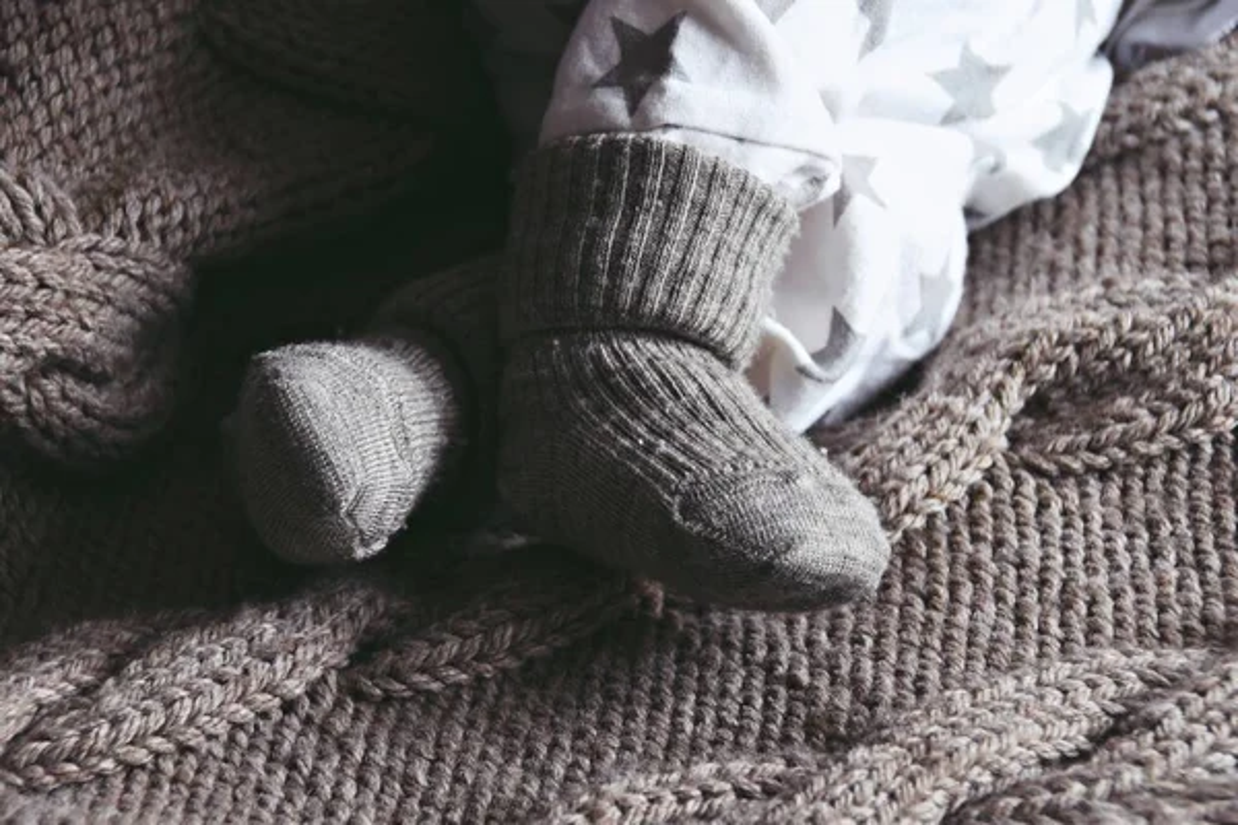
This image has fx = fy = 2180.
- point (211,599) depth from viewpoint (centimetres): 46.9
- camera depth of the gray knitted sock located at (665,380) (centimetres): 45.4
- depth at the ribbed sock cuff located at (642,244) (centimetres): 45.6
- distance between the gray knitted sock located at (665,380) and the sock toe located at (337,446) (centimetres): 6.9
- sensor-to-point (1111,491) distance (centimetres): 47.7
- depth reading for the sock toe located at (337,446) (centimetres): 43.8
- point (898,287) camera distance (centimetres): 50.4
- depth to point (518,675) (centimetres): 45.8
